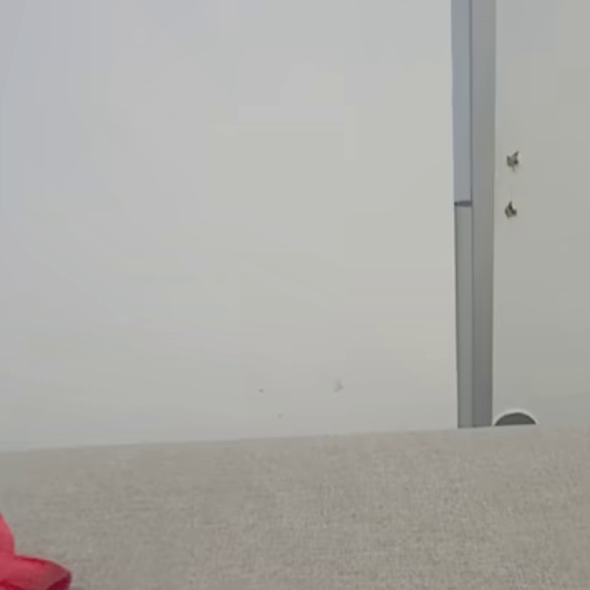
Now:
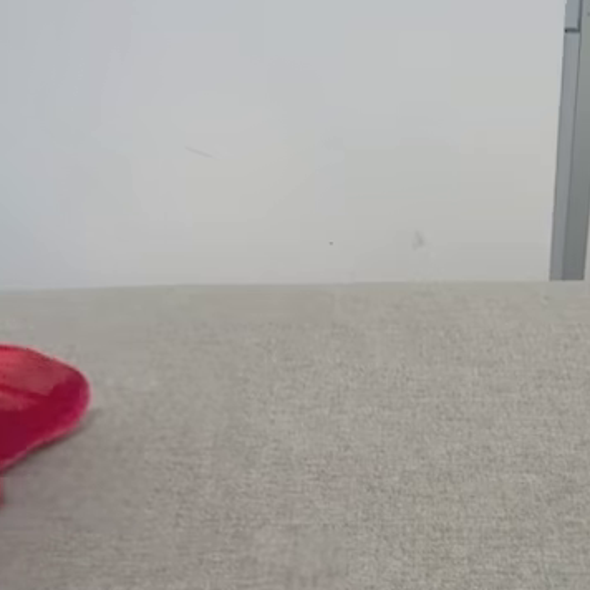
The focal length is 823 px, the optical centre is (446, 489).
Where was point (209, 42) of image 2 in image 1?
[144, 227]
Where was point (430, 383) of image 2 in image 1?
[327, 541]
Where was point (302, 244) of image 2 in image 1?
[232, 394]
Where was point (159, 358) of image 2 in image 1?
[96, 527]
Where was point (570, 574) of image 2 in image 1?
out of view
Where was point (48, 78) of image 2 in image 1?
out of view
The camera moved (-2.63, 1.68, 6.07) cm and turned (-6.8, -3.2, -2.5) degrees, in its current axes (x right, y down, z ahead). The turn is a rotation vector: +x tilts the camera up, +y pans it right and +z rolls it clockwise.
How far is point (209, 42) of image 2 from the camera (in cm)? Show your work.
Match in image 1: (144, 227)
Lens distortion: too large to triangulate
Depth by eye ≈ 53.5 cm
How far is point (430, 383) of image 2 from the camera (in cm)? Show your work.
Match in image 1: (327, 541)
Lens distortion: small
Without the rotation = (327, 541) rotated by (6.8, 3.2, 2.5) degrees = (374, 439)
Disparity in x = 374 - 430 = -56 px
Pixels from centre = 374 - 446 = -72 px
Depth = (focal length × move right - pixels from centre × move ahead) / disparity = (823 × (-2.63) - (-72) × 6.07) / (-56) = (-2164.49 - (-437.04)) / (-56) = -1727.45 / (-56) = 30.8 cm
